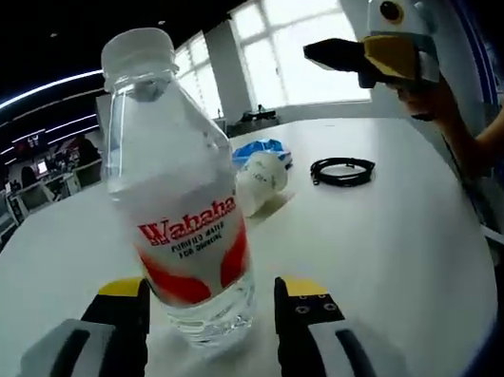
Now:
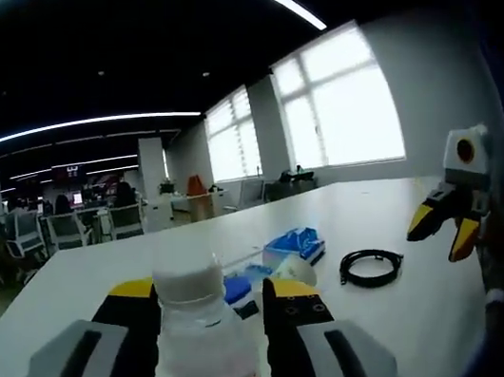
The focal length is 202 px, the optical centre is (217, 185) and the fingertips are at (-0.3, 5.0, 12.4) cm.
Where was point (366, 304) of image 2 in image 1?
[342, 201]
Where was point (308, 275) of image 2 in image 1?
[278, 170]
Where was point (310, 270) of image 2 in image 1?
[279, 165]
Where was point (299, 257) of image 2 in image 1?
[266, 154]
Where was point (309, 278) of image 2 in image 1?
[279, 173]
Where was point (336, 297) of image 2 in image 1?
[310, 196]
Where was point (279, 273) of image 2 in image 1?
[247, 166]
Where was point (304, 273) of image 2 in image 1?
[274, 167]
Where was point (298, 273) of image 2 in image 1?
[267, 165]
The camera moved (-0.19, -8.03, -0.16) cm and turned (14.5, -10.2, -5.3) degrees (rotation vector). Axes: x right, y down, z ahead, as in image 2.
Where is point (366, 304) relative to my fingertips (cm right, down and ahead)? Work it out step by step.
Same point in image 1: (342, 201)
Lens distortion: too large to triangulate
Estimated depth: about 19.8 cm
Right of the camera: about 22.2 cm
Down from the camera: about 17.8 cm
From the fingertips = (right, down, depth) - fingertips = (22.2, 17.8, 19.8) - (-0.3, 5.0, 12.4) = (22.5, 12.8, 7.4) cm
Between the fingers? no
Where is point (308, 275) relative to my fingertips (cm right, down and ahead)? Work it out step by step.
Same point in image 1: (278, 170)
Lens distortion: too large to triangulate
Estimated depth: about 25.3 cm
Right of the camera: about 13.4 cm
Down from the camera: about 13.3 cm
From the fingertips = (right, down, depth) - fingertips = (13.4, 13.3, 25.3) - (-0.3, 5.0, 12.4) = (13.7, 8.3, 12.9) cm
Between the fingers? no
